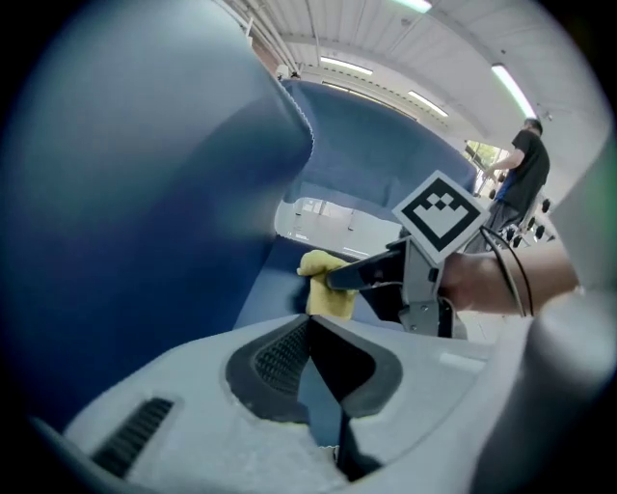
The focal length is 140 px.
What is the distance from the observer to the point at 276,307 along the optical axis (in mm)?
224

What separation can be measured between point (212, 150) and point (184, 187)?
4.2 cm

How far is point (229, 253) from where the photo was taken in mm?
156

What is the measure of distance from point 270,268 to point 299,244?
103 millimetres

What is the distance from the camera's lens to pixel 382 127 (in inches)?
10.40

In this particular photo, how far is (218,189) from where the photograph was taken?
116 mm

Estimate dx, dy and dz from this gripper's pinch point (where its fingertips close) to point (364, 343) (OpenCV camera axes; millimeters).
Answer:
(21, -2, -47)

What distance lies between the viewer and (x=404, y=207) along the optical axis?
11.8 centimetres

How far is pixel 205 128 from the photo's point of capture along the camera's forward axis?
0.269 feet

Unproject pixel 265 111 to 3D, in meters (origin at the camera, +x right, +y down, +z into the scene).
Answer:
(-0.057, -0.176, 0.149)

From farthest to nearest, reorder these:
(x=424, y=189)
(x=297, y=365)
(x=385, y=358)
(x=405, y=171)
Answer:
(x=405, y=171)
(x=424, y=189)
(x=297, y=365)
(x=385, y=358)

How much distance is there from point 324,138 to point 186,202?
1.116 feet

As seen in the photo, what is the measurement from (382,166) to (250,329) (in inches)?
16.78

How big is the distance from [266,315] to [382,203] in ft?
1.462

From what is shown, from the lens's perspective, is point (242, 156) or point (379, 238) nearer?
point (242, 156)

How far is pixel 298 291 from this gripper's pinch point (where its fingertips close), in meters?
0.153

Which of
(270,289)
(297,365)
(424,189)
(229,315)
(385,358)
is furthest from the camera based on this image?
(270,289)

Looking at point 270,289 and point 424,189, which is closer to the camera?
point 424,189

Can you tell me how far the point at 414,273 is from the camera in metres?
0.105

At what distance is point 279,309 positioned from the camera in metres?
0.223

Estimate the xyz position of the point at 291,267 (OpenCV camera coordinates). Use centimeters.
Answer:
(-3.4, 5.0, 29.3)

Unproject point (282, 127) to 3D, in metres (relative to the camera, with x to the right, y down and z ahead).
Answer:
(-0.040, -0.182, 0.191)

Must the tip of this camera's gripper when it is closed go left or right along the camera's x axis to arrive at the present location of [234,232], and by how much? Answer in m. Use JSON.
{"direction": "left", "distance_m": 0.093}

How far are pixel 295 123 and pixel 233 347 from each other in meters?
0.297

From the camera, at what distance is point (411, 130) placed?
0.250 m

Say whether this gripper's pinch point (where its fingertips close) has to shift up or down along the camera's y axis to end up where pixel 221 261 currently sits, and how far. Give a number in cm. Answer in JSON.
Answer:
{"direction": "up", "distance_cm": 3.3}

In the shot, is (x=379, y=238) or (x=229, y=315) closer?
(x=229, y=315)
